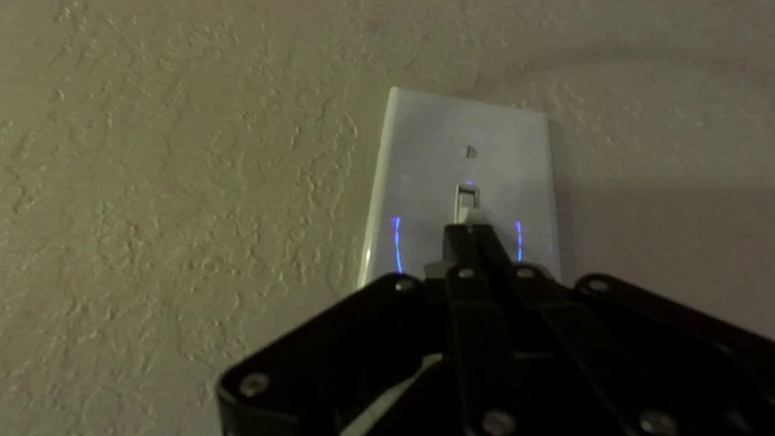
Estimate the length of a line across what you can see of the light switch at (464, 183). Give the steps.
True span ≈ 8.2 cm
Opposite edges: (372, 187), (553, 180)
Apparent span = √((553 − 372)² + (187 − 180)²) = 181 px
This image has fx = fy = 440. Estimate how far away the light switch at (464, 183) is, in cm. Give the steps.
Distance = focal length × true span ÷ apparent span = 440 × 8.2 ÷ 181 = 19.9 cm
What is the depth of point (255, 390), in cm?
8.3
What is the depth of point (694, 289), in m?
0.185
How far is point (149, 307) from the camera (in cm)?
15.8
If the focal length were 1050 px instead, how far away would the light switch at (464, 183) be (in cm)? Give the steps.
Distance = focal length × true span ÷ apparent span = 1050 × 8.2 ÷ 181 = 47.6 cm
